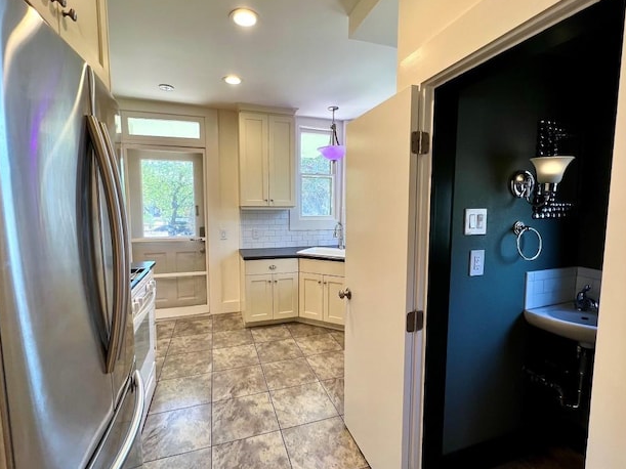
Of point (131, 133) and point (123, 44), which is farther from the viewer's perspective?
point (131, 133)

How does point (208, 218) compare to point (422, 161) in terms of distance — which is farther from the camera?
point (208, 218)

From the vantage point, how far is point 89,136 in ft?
2.76

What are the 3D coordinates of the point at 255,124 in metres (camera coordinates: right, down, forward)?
(-0.67, -1.30, 3.66)

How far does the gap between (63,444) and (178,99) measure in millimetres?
3530

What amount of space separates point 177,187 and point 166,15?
226cm

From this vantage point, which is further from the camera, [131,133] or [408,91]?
[131,133]

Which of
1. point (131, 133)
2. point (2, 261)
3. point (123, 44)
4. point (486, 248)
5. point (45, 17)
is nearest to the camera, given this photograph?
point (2, 261)

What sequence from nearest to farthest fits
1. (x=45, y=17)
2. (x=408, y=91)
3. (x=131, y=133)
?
1. (x=45, y=17)
2. (x=408, y=91)
3. (x=131, y=133)

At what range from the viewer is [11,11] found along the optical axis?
22.8 inches

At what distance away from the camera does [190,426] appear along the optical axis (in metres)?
2.02

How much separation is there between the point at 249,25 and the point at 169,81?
1.37 meters

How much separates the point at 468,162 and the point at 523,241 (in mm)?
569

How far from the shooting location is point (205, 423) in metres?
2.05

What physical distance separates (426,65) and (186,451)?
2331mm

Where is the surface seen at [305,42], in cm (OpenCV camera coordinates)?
(-5, -137, 220)

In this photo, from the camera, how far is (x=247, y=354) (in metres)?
2.98

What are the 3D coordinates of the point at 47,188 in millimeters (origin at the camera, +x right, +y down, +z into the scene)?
(-567, -98, 669)

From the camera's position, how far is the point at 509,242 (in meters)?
1.59

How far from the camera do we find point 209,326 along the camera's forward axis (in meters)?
3.67

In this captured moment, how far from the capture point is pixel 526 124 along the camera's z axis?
1.57 meters

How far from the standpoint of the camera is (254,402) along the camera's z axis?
2.25 m

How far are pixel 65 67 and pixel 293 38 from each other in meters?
1.75
